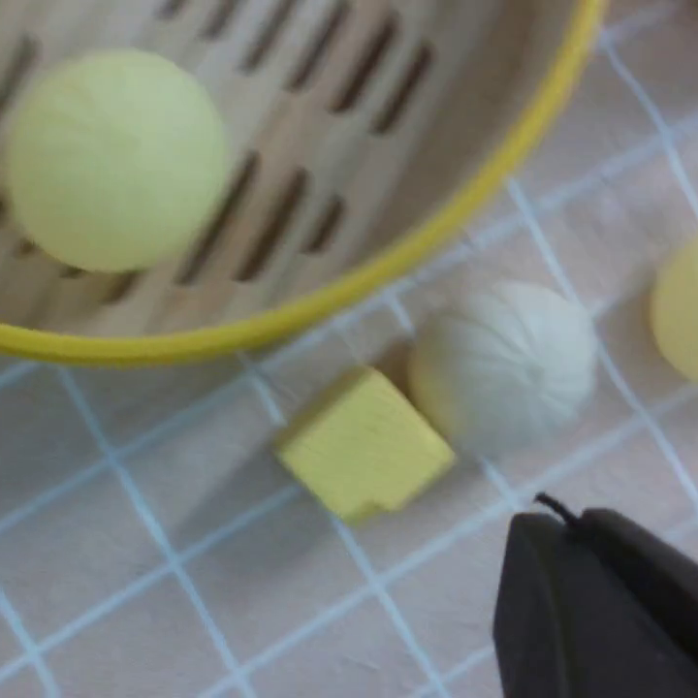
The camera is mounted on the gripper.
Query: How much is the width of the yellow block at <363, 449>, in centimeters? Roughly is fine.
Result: 4 centimeters
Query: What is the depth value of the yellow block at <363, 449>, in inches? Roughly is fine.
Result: 9 inches
